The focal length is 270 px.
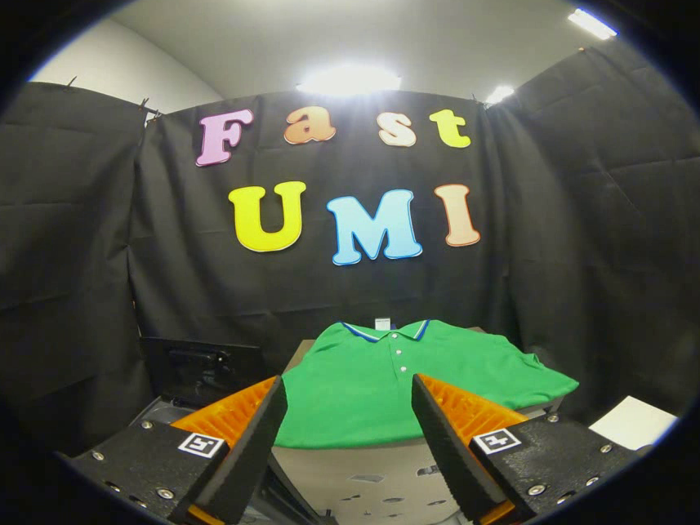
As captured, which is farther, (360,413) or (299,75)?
(299,75)

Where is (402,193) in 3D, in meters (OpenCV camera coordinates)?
(0.206, -0.313, 1.017)

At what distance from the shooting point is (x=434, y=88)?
226.3cm

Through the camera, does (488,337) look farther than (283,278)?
No

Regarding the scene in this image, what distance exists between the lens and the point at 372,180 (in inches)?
40.55

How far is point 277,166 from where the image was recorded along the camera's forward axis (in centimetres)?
104.7

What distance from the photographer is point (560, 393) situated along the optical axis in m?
0.204

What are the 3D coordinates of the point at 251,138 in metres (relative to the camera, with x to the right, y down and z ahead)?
(-0.442, -0.644, 1.029)

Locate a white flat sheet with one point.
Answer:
(635, 420)

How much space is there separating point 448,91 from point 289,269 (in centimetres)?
289.1

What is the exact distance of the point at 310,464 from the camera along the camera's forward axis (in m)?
0.241

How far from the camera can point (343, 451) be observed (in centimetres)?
23.0

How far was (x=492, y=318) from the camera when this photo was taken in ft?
3.228

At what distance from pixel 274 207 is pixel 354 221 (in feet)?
1.099

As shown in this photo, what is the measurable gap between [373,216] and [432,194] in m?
0.263

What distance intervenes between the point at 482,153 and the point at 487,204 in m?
0.289

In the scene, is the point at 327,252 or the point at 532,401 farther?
the point at 327,252

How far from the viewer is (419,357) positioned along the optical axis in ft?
1.277
